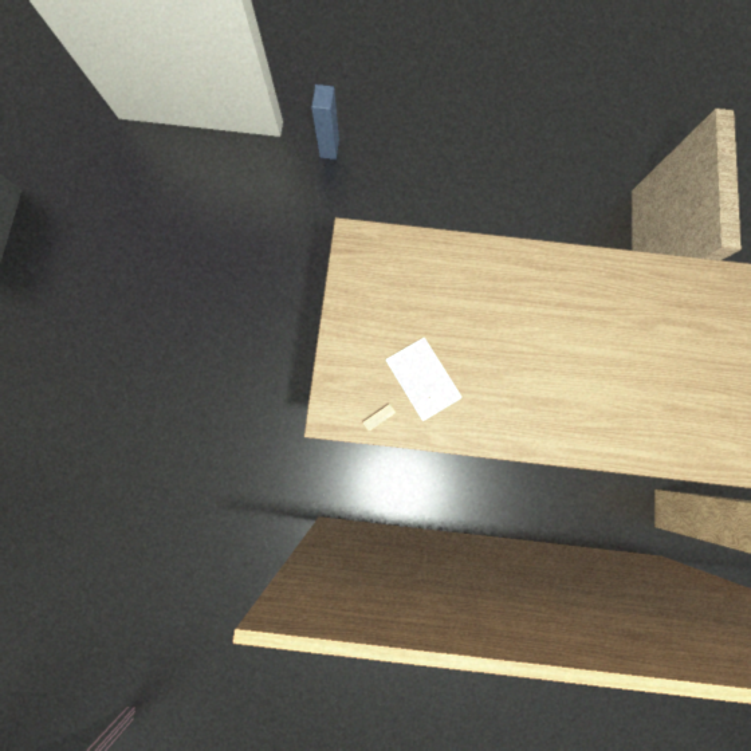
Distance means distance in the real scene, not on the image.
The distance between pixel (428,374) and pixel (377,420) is 18.4 cm.
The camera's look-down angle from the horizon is 80 deg.
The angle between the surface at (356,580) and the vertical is 0 deg.
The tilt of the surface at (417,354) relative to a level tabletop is 0 deg.
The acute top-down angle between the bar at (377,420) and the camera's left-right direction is 35 deg.
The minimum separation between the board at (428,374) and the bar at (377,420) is 5.2 cm.
